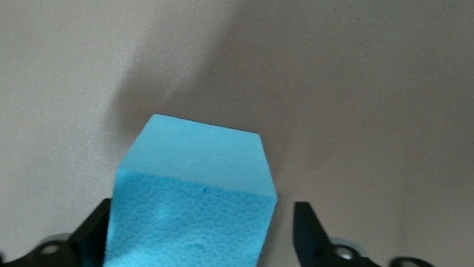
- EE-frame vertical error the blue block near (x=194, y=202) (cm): up by 2.9
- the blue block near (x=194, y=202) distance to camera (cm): 11.4
